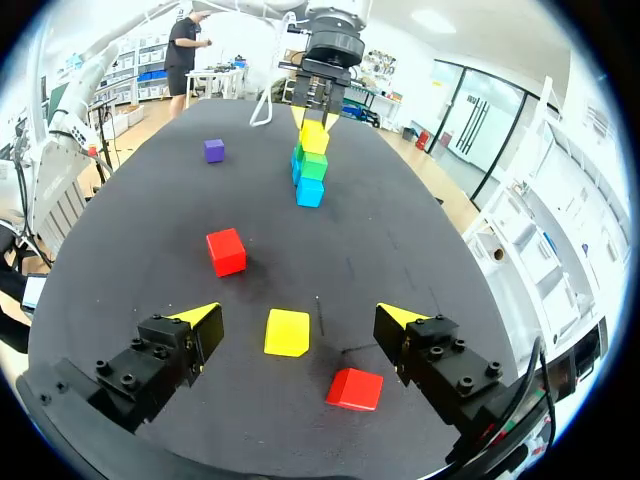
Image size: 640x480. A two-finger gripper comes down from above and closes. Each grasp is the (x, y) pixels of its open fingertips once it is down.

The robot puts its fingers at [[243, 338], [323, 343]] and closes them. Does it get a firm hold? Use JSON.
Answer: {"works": true}

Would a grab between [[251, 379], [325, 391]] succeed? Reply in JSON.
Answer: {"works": false, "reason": "misses"}

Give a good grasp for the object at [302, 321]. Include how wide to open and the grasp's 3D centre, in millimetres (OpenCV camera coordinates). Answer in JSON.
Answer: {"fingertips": [[253, 333], [314, 340]], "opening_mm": 51, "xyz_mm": [-19, 85, 157]}

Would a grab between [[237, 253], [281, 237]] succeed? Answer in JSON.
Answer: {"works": false, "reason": "finger_hits_object"}

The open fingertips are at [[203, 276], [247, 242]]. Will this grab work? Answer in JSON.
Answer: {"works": true}

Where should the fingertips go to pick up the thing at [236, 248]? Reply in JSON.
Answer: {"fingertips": [[202, 266], [250, 251]]}

